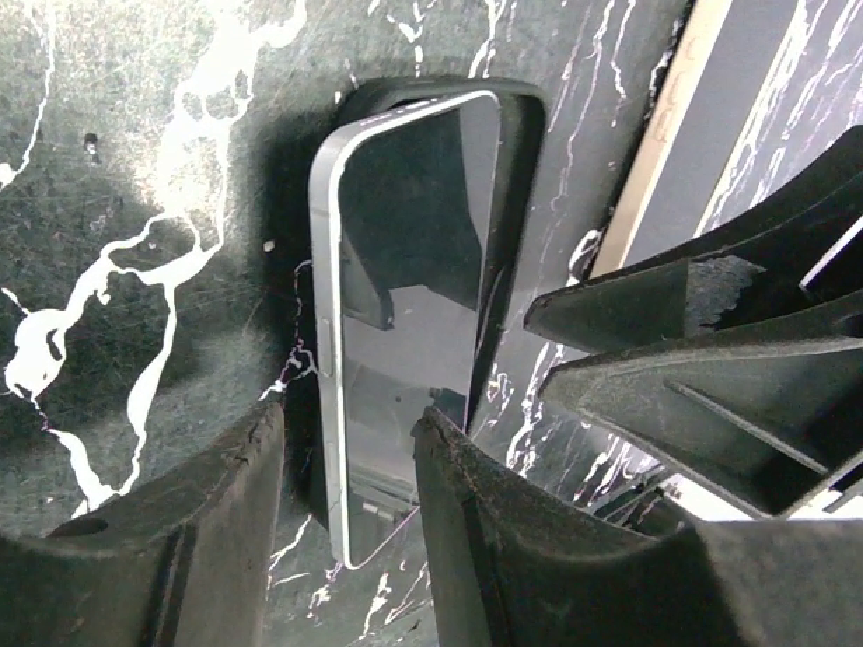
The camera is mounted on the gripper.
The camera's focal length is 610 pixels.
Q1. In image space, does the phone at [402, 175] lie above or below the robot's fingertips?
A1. In the picture, the phone at [402, 175] is above the robot's fingertips.

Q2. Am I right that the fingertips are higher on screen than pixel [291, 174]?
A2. No.

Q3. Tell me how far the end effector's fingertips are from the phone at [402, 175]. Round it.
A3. 6 cm away.

